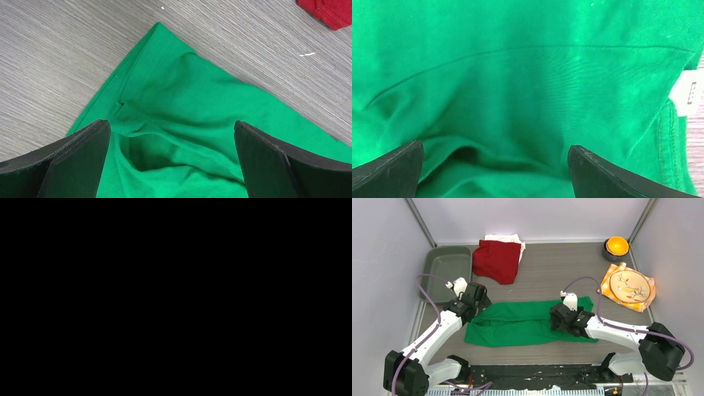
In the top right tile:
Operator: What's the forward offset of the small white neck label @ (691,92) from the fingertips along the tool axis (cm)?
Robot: 4.0 cm
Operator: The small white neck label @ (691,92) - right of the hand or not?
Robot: Yes
